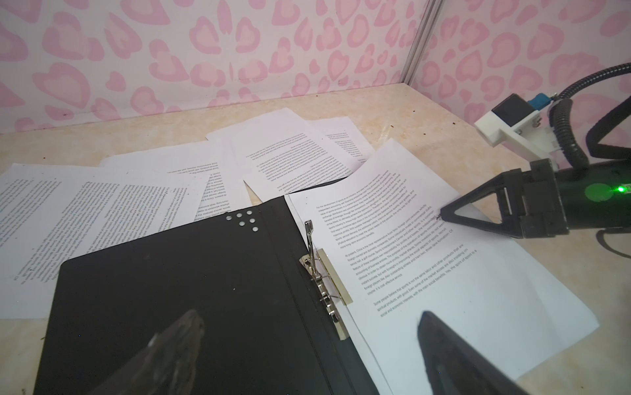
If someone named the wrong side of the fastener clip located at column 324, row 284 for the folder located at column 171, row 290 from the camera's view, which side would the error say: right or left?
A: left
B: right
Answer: B
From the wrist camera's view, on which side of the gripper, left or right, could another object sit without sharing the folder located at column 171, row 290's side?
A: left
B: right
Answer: B
